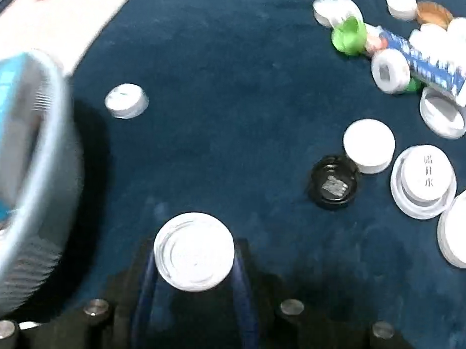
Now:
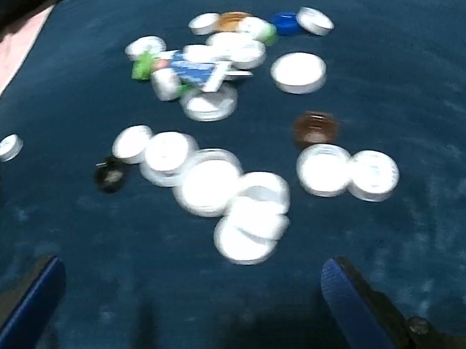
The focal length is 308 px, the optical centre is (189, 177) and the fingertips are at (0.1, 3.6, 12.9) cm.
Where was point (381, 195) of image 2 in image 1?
out of view
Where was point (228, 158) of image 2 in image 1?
out of view
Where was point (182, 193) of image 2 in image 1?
[444, 234]
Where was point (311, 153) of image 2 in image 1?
out of view
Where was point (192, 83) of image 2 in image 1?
[426, 82]
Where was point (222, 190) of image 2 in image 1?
out of view
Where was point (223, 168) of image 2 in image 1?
out of view
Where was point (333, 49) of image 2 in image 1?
out of view
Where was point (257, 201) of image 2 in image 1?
out of view
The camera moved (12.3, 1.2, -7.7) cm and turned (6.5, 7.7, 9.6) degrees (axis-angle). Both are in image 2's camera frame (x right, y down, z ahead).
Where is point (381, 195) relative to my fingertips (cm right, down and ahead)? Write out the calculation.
Match in image 1: out of view, so can't triangulate
Depth by eye ~ 15.8 cm
Right of the camera ~ 11.5 cm
Down from the camera ~ 1.1 cm
Offset = (right, down, depth) - fingertips = (11.5, 1.1, 15.8) - (0.1, 3.6, 12.9) = (11.4, -2.5, 2.9) cm
Between the fingers? no
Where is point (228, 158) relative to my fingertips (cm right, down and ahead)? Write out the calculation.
Match in image 1: out of view, so can't triangulate
Depth by eye ~ 20.0 cm
Right of the camera = (x - centre x) * depth / focal length = (228 - 189) * 20.0 / 308 = 2.5 cm
Down from the camera = (y - centre y) * depth / focal length = (158 - 177) * 20.0 / 308 = -1.2 cm
Offset = (right, down, depth) - fingertips = (2.5, -1.2, 20.0) - (0.1, 3.6, 12.9) = (2.4, -4.8, 7.1) cm
Between the fingers? no
